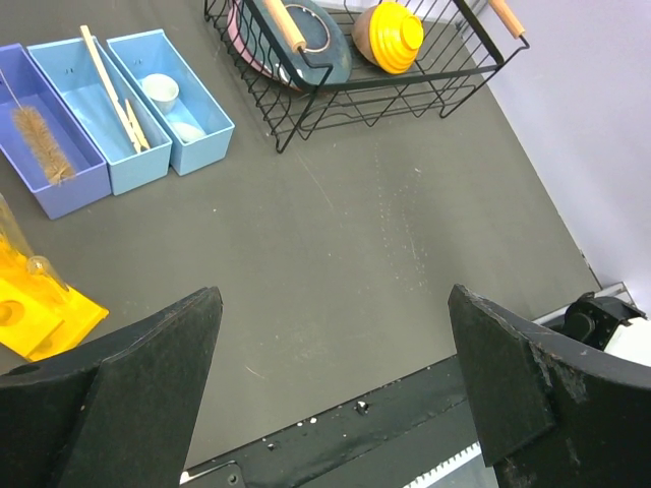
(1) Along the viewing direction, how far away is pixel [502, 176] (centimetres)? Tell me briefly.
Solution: Roughly 80 centimeters from the viewpoint.
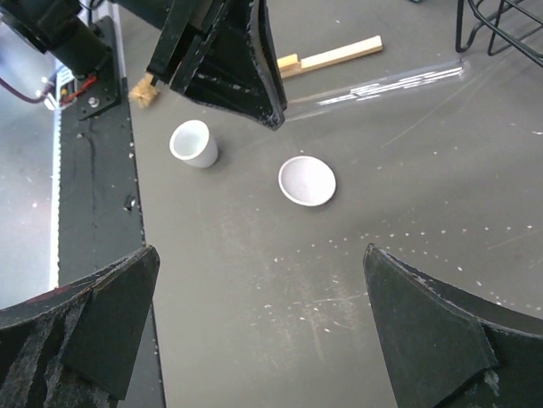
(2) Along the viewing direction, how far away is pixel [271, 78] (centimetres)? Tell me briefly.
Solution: Roughly 25 centimeters from the viewpoint.
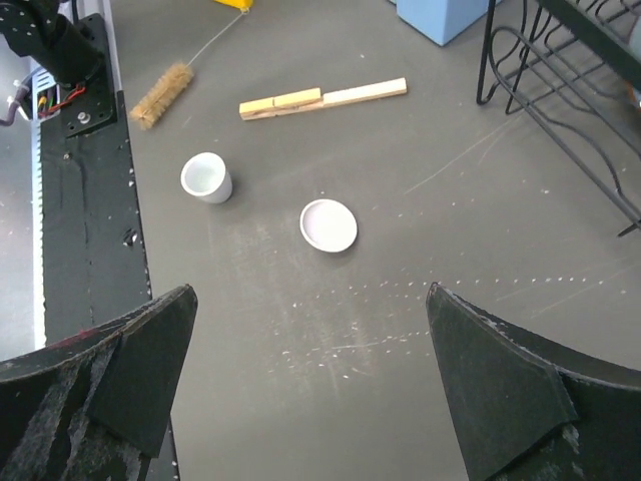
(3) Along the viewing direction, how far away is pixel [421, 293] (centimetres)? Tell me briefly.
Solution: Roughly 33 centimeters from the viewpoint.
